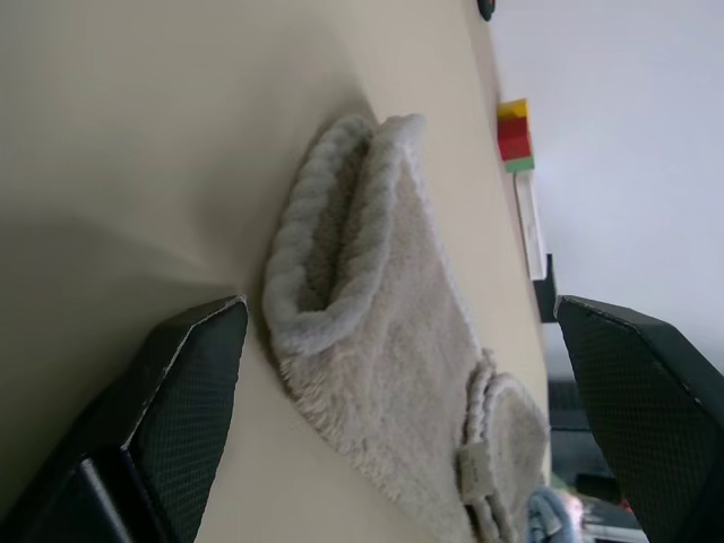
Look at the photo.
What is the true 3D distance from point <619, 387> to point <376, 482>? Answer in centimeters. 8.4cm.
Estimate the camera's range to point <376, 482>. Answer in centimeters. 13.5cm.
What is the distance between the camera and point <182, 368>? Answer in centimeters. 6.7cm.
